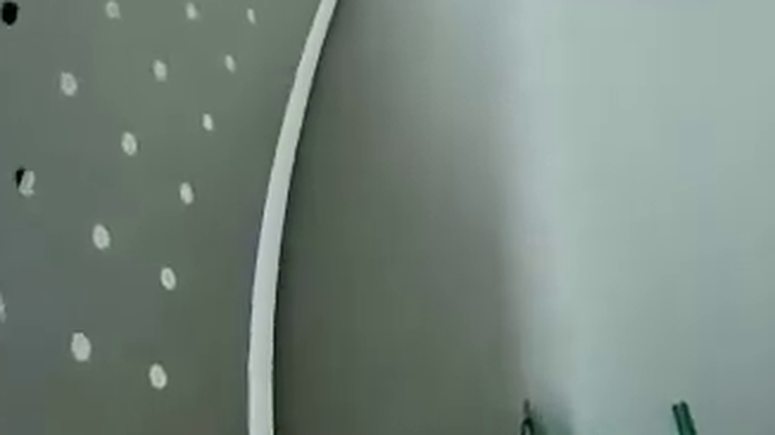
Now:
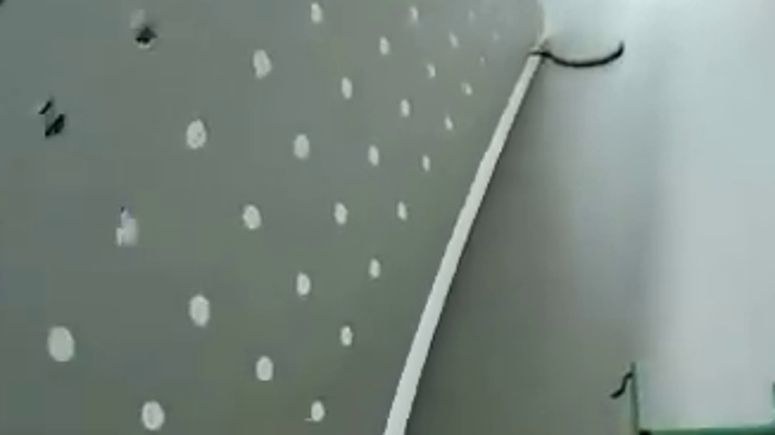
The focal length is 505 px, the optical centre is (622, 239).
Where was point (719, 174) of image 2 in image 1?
[574, 45]
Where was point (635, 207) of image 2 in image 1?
[476, 108]
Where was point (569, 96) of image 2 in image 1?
out of view
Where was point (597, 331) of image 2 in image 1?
[454, 281]
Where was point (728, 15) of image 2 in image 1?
out of view
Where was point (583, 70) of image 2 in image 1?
out of view
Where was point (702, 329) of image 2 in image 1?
[581, 250]
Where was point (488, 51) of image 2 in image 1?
out of view
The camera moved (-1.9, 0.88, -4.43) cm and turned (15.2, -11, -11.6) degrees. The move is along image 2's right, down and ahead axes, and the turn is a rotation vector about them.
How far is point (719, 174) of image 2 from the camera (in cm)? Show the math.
In image 1: (574, 45)
Lens distortion: too large to triangulate
Depth by eye ≈ 24.6 cm
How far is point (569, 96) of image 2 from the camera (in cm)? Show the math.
In image 1: out of view, so can't triangulate
Depth by eye ≈ 29.8 cm
